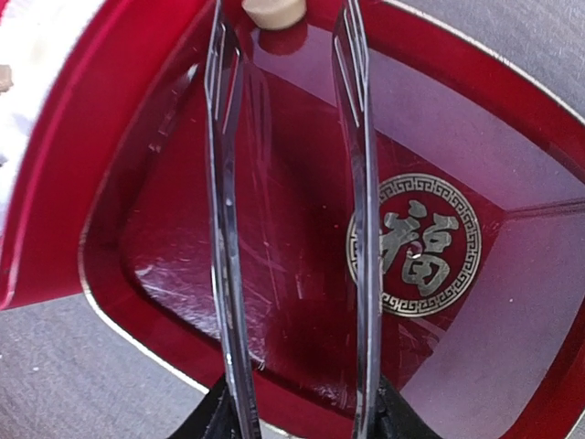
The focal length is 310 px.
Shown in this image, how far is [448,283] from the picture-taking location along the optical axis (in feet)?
0.36

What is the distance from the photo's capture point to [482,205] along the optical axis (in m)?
0.11

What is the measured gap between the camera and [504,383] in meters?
0.10

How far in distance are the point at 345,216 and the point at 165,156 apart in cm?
7.9

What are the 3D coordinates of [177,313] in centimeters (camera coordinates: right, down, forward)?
(-5.1, 4.1, 12.1)

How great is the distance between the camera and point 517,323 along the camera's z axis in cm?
10.6

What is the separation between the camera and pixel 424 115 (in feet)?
0.37

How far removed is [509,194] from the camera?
0.357 feet

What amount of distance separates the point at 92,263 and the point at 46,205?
3.7 cm

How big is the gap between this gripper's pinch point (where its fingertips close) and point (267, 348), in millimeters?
28

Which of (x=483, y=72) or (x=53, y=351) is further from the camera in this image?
(x=53, y=351)

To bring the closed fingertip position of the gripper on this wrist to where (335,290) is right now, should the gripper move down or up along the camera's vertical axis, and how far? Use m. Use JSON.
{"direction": "up", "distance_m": 0.027}

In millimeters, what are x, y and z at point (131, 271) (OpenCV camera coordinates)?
(-74, 24, 124)

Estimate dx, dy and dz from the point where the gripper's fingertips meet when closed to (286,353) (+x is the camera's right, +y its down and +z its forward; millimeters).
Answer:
(-6, 0, 24)

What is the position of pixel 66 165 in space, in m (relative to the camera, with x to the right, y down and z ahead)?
(-0.080, -0.018, 0.087)

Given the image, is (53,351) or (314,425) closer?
(314,425)

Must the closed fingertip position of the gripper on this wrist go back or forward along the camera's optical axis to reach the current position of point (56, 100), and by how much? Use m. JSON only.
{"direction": "back", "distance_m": 0.019}

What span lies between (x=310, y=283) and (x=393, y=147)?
0.06 meters

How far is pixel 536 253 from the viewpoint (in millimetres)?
106

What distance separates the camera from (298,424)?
103 mm

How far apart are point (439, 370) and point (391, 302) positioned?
0.128ft

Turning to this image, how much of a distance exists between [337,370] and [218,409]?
0.199 ft

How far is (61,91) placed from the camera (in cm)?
7.3

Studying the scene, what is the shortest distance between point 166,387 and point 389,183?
0.444 feet
